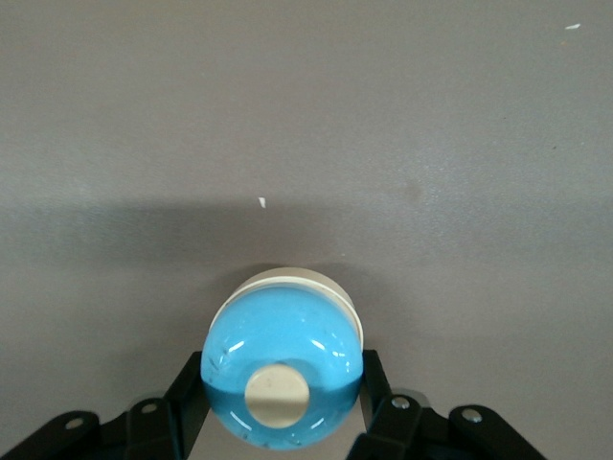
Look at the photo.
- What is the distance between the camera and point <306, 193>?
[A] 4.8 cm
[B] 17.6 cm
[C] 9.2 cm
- [B] 17.6 cm
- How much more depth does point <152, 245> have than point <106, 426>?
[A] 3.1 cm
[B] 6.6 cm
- [B] 6.6 cm
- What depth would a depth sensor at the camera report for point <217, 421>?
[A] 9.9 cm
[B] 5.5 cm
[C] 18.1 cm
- [C] 18.1 cm
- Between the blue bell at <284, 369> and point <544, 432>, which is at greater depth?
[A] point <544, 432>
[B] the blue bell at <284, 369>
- [A] point <544, 432>
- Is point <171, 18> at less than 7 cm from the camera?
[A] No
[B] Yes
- [A] No
